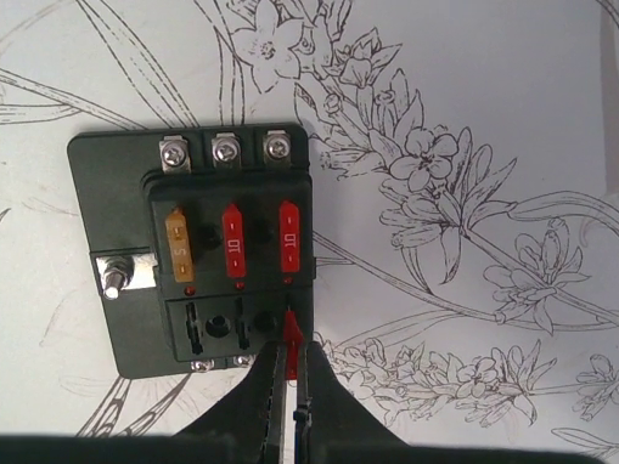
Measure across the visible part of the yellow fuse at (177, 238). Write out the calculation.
Physical size ≈ 1.9 cm
Endpoints: (173, 212), (185, 282)
Apparent size = √((185 - 173)² + (282 - 212)²) = 71 px
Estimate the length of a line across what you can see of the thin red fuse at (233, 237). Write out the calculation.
Physical size ≈ 2.0 cm
Endpoints: (231, 204), (236, 277)
Apparent size = √((236 - 231)² + (277 - 204)²) = 73 px
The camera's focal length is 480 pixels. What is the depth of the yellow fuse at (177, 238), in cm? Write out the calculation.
Depth = focal length · physical size / apparent size = 480 · 1.9 / 71 = 12.8 cm
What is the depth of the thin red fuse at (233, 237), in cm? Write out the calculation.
Depth = focal length · physical size / apparent size = 480 · 2.0 / 73 = 13.2 cm
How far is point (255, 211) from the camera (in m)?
0.136
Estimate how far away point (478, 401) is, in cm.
21.5
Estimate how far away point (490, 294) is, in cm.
19.0
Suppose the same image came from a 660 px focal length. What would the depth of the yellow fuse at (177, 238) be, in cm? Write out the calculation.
Depth = focal length · physical size / apparent size = 660 · 1.9 / 71 = 17.7 cm
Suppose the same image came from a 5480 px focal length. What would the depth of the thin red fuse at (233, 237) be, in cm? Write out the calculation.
Depth = focal length · physical size / apparent size = 5480 · 2.0 / 73 = 150.1 cm
